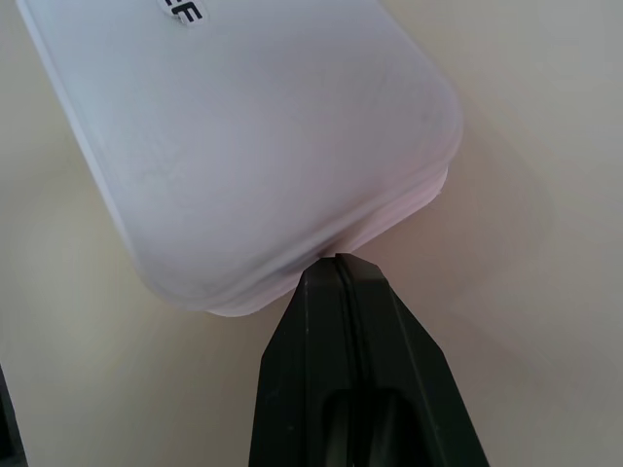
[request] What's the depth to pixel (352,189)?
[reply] I'd estimate 83 millimetres.
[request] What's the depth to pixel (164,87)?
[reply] I'd estimate 97 millimetres.
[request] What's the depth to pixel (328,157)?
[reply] I'd estimate 87 millimetres.
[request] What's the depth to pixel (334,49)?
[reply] I'd estimate 95 millimetres.
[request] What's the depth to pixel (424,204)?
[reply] I'd estimate 102 millimetres.
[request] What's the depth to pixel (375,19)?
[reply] I'd estimate 99 millimetres.
